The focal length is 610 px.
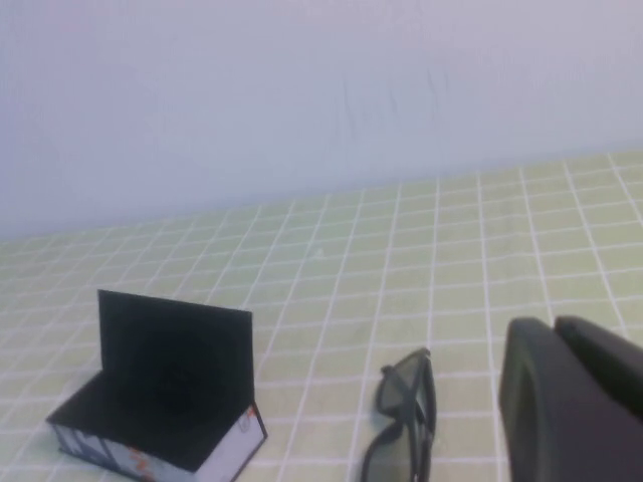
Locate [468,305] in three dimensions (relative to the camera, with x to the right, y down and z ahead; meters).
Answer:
(0.130, 0.045, 0.532)

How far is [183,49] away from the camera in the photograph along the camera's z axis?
73.7 cm

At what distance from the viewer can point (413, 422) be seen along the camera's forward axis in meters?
0.396

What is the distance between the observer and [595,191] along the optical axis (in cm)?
64.6

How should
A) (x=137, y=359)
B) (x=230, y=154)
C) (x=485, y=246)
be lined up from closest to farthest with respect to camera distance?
1. (x=137, y=359)
2. (x=485, y=246)
3. (x=230, y=154)

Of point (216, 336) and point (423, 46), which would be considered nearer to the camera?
point (216, 336)

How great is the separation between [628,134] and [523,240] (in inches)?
8.50

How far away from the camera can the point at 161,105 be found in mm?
791

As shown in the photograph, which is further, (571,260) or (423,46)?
(423,46)

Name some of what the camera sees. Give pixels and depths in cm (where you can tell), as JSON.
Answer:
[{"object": "case", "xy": [172, 397], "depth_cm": 46.5}, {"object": "glasses", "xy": [402, 395]}]

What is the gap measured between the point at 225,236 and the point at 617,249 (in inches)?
17.66

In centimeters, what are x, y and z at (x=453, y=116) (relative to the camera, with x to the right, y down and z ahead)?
(15.8, -16.1, 72.0)

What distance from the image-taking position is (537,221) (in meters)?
0.623

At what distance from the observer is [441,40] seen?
0.668 m

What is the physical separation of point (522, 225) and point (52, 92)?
62.2 cm

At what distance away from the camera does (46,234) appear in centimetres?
94.6

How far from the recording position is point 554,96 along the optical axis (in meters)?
0.684

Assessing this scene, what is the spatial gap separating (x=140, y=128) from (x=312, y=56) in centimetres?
26.6
